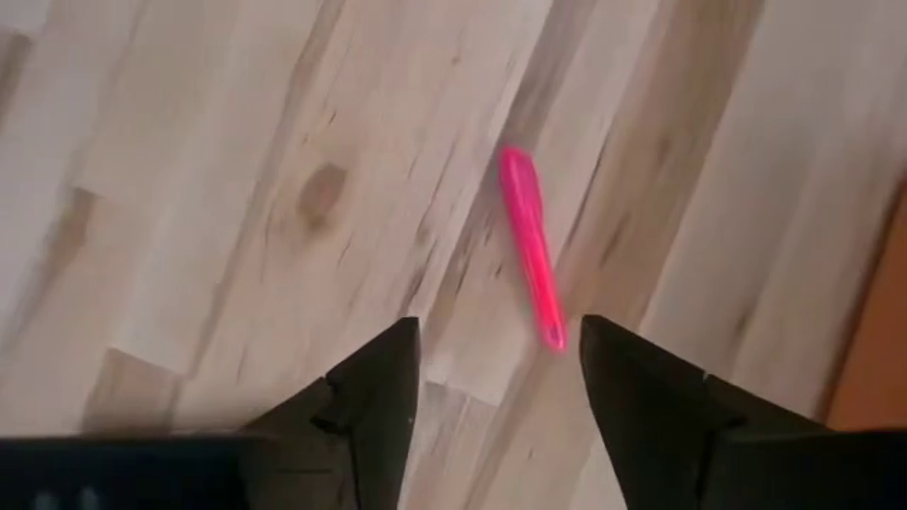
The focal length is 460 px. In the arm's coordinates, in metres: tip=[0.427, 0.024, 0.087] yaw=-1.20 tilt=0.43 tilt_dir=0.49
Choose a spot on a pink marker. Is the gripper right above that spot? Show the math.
Pink marker: pixel (532, 267)
Going straight down, the gripper lands at: (498, 312)
Offset right in the picture ≈ 0.014 m
Offset up in the picture ≈ 0.020 m
Picture right, in the arm's axes = (cos(yaw), sin(yaw)) = (cos(-1.20), sin(-1.20)) = (0.362, -0.932)
Picture up, in the arm's axes = (-sin(yaw), cos(yaw)) = (0.932, 0.362)
Move = offset right × picture right + offset up × picture up = 0.014 × (0.362, -0.932) + 0.020 × (0.932, 0.362) = (0.024, -0.006) m
Target = tip + move = (0.427, 0.024) + (0.024, -0.006) = (0.451, 0.018) m
Length of the move = √(0.024² + (-0.006)²) = 0.025 m
Lined up (within 0.02 m)? 0.025 ≥ 0.02, so no
